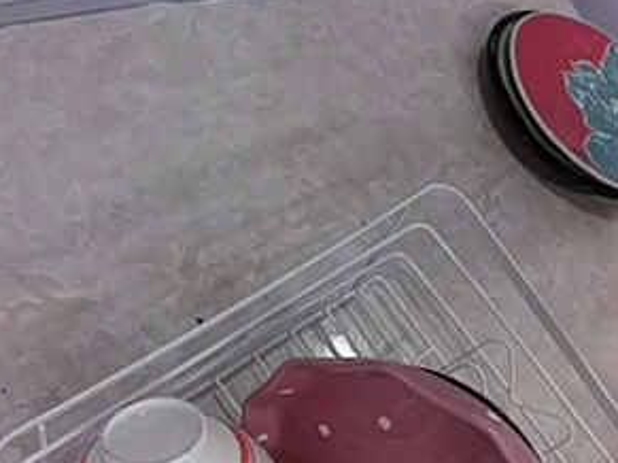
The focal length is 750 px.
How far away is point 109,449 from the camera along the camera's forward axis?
12.07 inches

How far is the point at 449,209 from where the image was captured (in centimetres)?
59.0

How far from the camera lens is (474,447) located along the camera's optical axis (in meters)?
0.29

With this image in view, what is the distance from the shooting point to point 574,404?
0.55m

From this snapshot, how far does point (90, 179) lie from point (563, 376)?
0.38 m

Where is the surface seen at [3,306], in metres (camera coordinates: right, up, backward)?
(-0.181, -0.047, -0.421)

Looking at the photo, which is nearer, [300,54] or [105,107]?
[105,107]

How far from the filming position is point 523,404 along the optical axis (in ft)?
1.74

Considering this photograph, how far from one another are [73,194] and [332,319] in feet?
0.62

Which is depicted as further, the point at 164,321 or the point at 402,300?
the point at 402,300

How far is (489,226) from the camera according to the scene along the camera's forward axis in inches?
23.60

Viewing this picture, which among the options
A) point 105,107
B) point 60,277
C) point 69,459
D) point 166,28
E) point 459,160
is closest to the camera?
point 69,459

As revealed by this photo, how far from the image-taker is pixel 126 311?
0.45 meters

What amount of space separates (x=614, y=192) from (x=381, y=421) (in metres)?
0.42

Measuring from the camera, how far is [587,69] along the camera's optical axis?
2.316 feet

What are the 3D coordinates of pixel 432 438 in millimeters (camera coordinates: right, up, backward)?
(50, -87, -303)

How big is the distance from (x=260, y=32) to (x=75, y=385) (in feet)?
1.07

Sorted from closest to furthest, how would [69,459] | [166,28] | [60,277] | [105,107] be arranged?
[69,459]
[60,277]
[105,107]
[166,28]

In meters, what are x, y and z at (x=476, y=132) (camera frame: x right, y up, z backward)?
(0.147, 0.086, -0.644)

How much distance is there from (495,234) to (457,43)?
8.10 inches

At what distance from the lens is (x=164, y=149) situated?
0.52 metres

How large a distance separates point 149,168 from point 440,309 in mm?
230

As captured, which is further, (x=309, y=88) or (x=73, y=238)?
(x=309, y=88)
